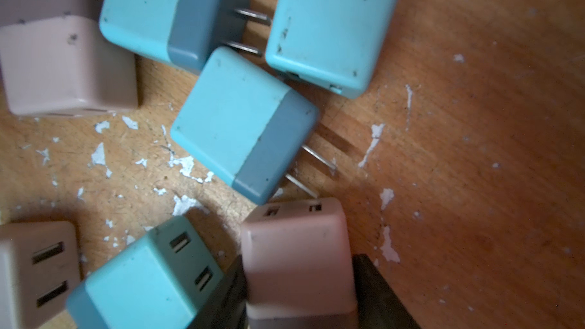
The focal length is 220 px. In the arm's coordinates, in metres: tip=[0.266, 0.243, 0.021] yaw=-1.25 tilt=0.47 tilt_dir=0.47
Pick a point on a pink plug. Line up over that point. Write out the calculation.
Pink plug: at (296, 240)
Where the gripper would land: (303, 266)
Error right in the picture ~ -0.001 m
Error up in the picture ~ 0.018 m
Picture right, in the arm's axes = (cos(yaw), sin(yaw)) = (cos(-1.25), sin(-1.25)) = (0.315, -0.949)
Picture up, in the arm's axes = (-sin(yaw), cos(yaw)) = (0.949, 0.315)
Move = error right * picture right + error up * picture up = -0.001 * (0.315, -0.949) + 0.018 * (0.949, 0.315) = (0.017, 0.007) m
New position = tip + move = (0.266, 0.243) + (0.017, 0.007) = (0.283, 0.250) m
Length of the move = sqrt(0.017**2 + 0.007**2) = 0.018 m
Lined up already (within 0.02 m)? 0.018 < 0.02, so yes
